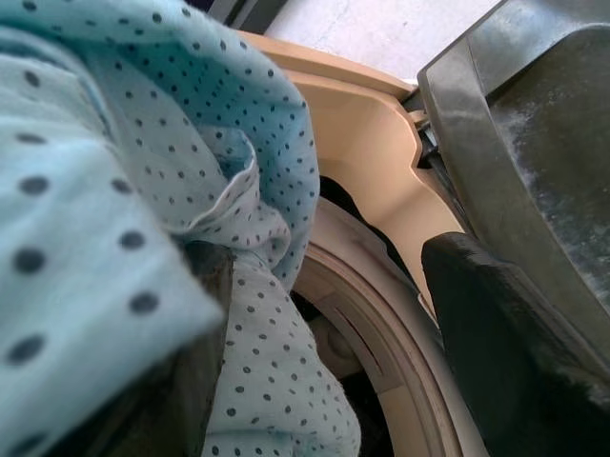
(1) What depth would a depth sensor at the camera report for the spot at column 284, row 441, in cm?
Solution: 9.7
(2) What depth would a depth sensor at the camera report for the spot at column 363, row 362, in cm?
Solution: 39.4
(3) What depth would a depth sensor at the camera report for the spot at column 459, row 63, in cm?
Solution: 31.9
